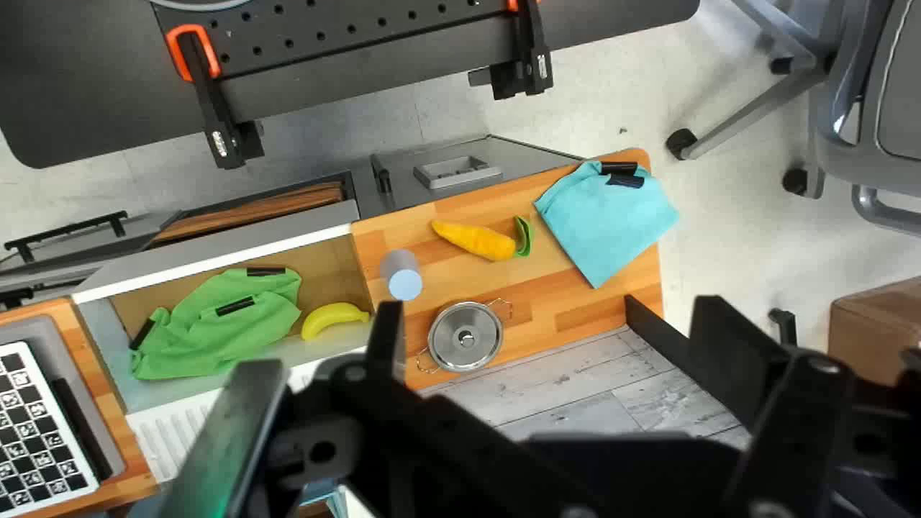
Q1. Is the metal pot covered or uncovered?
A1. Covered

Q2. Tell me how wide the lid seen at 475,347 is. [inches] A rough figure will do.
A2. For the lid seen at 475,347, the width is 4 in.

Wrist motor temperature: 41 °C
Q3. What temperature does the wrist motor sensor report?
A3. 41 °C

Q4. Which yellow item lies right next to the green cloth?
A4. A banana lies right next to the green cloth.

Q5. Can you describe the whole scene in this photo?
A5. The view looks down on a small kitchen setup with wooden countertops, holding cloths, a metal pot and some play-food-like items. A dark table with clamps runs along the top, and a grey chair stands at the upper right. Black gripper parts fill much of the bottom of the view.

